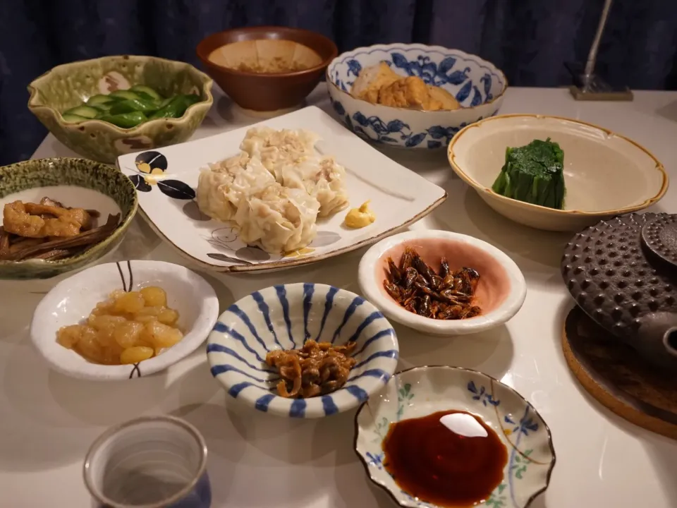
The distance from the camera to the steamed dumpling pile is 56 centimetres.
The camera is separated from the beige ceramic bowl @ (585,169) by 65 centimetres.
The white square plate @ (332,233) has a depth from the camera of 57 centimetres.
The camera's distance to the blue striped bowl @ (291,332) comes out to 49 centimetres.
